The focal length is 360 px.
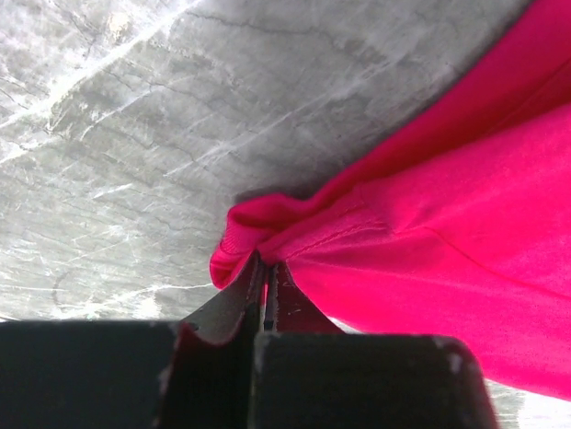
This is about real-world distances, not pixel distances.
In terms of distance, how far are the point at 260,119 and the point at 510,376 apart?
237mm

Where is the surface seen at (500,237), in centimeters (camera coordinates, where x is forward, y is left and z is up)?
(13.4, -8.1, -0.9)

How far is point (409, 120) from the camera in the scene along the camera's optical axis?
101 millimetres

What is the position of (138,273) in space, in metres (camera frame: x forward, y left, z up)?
(0.176, 0.073, -0.029)

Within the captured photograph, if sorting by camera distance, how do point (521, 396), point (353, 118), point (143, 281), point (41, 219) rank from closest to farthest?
1. point (353, 118)
2. point (41, 219)
3. point (143, 281)
4. point (521, 396)

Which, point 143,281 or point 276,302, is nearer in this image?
point 276,302

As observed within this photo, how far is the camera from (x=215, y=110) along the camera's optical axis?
102 millimetres

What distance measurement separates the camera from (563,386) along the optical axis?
235mm

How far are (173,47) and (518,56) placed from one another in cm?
8.2

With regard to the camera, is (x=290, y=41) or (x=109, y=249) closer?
(x=290, y=41)

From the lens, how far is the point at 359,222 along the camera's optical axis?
0.417 ft

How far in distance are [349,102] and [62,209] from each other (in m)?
0.118

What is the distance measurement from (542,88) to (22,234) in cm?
19.5

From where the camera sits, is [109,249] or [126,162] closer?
[126,162]

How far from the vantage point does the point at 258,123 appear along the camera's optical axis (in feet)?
0.345

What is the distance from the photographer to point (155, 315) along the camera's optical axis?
213 mm

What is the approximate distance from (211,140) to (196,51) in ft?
0.091

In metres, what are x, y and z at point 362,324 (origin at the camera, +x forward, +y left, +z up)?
(0.190, -0.041, -0.058)

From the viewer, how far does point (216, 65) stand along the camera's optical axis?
9.2cm

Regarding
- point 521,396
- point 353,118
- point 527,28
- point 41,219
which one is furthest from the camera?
point 521,396

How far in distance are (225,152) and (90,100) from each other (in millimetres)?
41

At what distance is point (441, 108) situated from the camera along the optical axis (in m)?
0.096

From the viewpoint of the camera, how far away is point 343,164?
115 mm
